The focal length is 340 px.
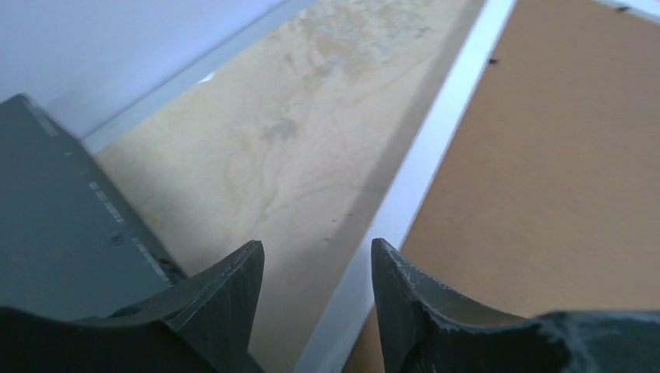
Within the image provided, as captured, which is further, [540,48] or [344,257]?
[540,48]

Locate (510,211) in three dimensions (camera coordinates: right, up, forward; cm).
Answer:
(9.6, -1.3, 17.6)

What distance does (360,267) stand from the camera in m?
0.161

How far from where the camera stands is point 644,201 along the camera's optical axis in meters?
0.181

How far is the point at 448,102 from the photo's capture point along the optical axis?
20.4 centimetres

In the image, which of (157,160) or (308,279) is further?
(157,160)

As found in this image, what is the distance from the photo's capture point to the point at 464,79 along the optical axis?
0.212 metres

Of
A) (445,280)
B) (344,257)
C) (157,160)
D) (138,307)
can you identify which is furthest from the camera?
(157,160)

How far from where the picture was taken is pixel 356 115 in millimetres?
221

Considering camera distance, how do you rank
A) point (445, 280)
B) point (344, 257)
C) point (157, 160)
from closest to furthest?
point (445, 280), point (344, 257), point (157, 160)

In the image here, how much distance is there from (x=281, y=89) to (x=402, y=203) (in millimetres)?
116

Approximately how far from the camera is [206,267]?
0.179 m

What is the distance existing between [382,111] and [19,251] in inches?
7.77

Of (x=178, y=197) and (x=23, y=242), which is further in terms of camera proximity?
(x=178, y=197)

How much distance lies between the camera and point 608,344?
0.030 m

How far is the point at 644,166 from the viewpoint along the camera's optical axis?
0.190m

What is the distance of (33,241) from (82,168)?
3.7cm

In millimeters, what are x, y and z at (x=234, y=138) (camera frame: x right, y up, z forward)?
(-60, 30, 212)

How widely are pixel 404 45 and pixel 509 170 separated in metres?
0.122

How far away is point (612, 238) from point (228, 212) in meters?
0.208

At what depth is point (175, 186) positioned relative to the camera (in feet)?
0.648

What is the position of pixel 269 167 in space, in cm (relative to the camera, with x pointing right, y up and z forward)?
(-3.7, 1.1, 20.4)

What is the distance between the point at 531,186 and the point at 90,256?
8.53 inches
